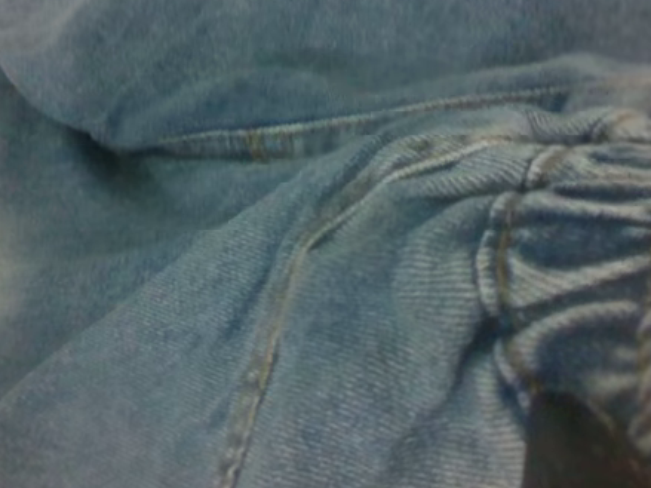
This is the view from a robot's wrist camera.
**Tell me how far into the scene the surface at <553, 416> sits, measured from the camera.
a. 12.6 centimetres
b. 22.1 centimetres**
a

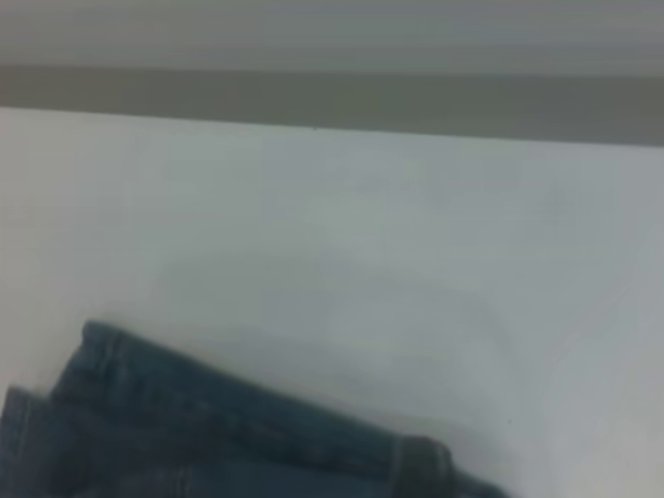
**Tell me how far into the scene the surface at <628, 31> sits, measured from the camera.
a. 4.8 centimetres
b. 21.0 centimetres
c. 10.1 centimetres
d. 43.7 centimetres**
d

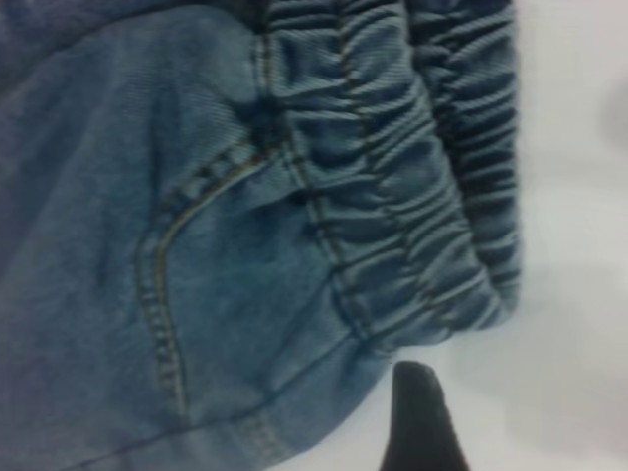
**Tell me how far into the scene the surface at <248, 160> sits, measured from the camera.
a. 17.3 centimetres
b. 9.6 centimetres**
a

